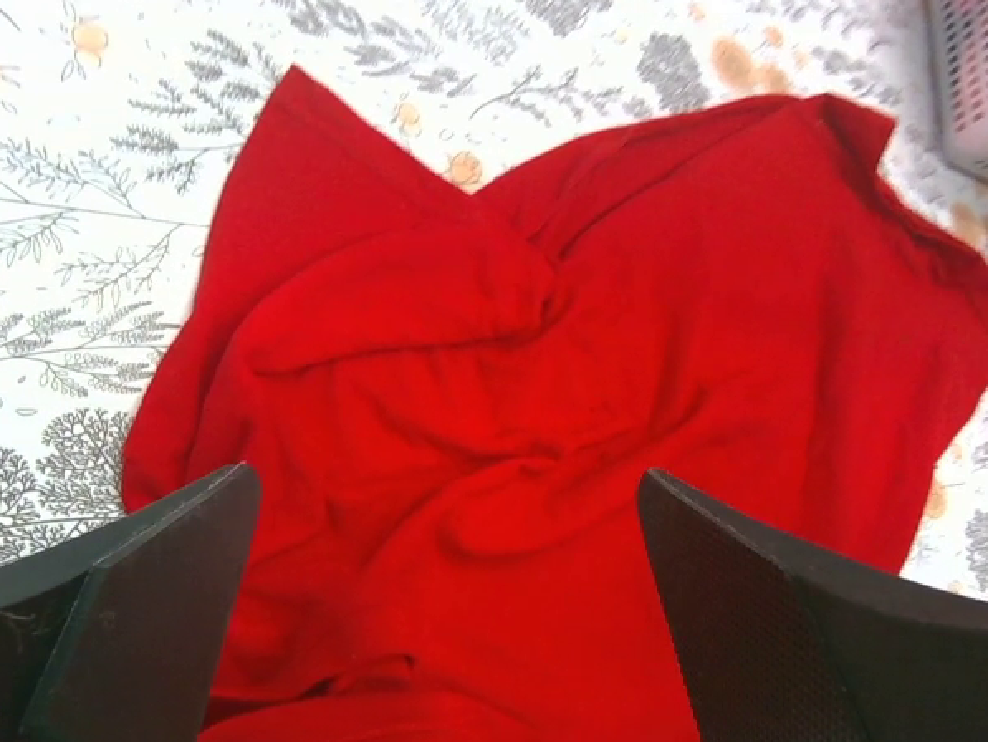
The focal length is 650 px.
- What is the depth gap between the gripper fingertips and the bunched red cloth near 594,332, along the approach direction only? Reply in plain English.
- Approx. 0.158 m.
- How far across, left or right, is the bunched red cloth near 594,332 from the jaws? Reply in plain English.
- Close to 0.075 m right.
